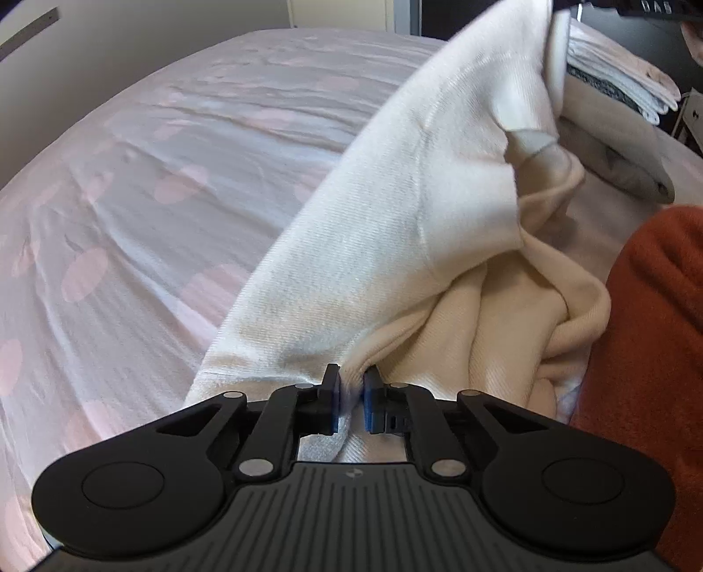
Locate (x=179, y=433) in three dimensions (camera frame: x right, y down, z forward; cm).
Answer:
(-4.7, 3.8, 7.4)

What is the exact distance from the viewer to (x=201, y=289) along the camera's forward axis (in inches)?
9.02

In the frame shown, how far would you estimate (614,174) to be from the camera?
0.281 meters

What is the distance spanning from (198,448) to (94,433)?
0.192 meters

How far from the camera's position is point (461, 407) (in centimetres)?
9.0

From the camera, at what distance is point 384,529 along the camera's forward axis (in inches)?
1.75

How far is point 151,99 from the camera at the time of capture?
1.841ft

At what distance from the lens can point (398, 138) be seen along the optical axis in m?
0.140

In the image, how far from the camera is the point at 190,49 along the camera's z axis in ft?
4.378

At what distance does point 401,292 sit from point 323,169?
19.8 centimetres

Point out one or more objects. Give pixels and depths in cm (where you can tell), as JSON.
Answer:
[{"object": "orange-red cloth", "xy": [650, 335]}, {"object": "cream garment", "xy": [396, 229], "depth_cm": 14.6}]

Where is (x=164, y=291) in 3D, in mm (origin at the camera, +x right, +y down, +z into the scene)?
(-150, -2, 230)

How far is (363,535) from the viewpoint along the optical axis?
43 millimetres

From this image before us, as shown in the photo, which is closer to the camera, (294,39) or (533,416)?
(533,416)

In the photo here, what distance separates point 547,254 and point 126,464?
207mm

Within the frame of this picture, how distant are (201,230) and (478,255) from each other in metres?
0.229

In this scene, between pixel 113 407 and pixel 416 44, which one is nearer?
pixel 113 407

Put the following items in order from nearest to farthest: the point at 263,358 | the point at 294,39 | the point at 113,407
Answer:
the point at 263,358, the point at 113,407, the point at 294,39
